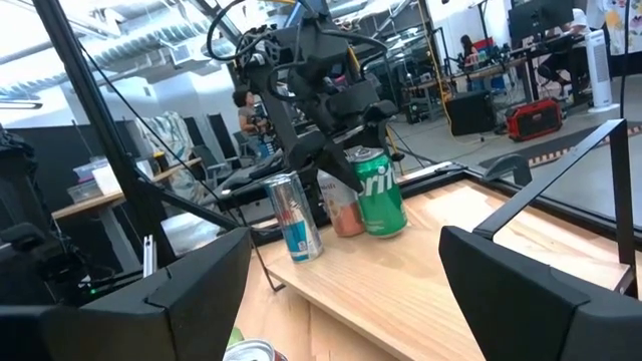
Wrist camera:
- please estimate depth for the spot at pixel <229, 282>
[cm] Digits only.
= 8.6
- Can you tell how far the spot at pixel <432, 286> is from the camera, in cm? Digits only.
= 35.3
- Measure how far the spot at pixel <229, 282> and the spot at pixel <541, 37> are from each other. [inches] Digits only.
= 191.4
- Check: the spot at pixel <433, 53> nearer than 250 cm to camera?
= no
